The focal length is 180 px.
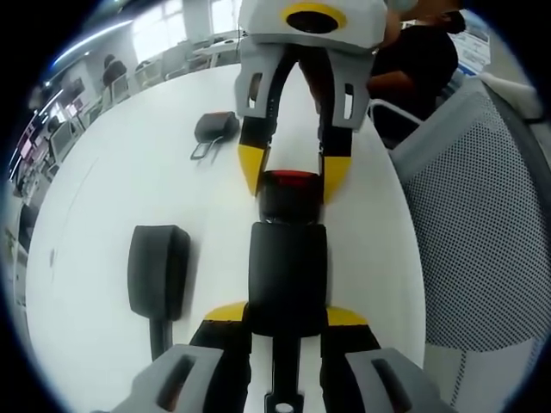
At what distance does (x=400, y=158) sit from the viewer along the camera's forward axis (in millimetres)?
197

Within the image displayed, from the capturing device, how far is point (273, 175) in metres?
0.14

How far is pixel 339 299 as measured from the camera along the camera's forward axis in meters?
0.13

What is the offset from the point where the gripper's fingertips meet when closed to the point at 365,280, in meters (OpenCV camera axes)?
(0.064, -0.009, 0.018)

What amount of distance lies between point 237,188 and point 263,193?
0.04 m

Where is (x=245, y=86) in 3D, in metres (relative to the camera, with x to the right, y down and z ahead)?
(-0.028, -0.099, 0.107)

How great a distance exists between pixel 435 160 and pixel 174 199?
0.970ft

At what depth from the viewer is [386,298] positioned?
0.13 metres

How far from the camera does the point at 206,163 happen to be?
188 millimetres

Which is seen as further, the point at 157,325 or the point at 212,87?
the point at 212,87

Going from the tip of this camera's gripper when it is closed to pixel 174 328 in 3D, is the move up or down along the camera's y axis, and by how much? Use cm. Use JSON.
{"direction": "down", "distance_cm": 2.9}

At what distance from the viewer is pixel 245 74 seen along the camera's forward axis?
0.10 m

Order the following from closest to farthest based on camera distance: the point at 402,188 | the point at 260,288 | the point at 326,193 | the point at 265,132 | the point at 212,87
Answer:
the point at 260,288, the point at 265,132, the point at 326,193, the point at 402,188, the point at 212,87

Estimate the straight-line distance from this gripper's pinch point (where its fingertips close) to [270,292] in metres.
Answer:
0.03

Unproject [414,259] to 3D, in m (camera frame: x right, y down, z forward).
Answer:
(0.127, 0.039, 0.141)

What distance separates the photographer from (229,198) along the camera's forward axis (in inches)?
6.54

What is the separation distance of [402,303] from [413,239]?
0.07 m

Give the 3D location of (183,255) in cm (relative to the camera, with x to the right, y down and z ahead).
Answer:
(-7.9, 2.8, 12.8)

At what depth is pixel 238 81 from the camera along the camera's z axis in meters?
0.10

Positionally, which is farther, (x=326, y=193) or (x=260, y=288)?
(x=326, y=193)

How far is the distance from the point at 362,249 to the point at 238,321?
11.5 centimetres

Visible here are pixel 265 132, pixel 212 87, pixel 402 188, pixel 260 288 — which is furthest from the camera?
pixel 212 87

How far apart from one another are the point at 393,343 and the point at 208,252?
17.5 cm

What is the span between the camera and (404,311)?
0.12 meters

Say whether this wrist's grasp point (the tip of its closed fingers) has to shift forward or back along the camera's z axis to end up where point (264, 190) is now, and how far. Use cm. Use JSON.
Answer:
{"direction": "forward", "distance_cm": 2.7}

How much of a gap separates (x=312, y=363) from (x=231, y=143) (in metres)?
0.24

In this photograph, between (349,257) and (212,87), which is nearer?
(349,257)
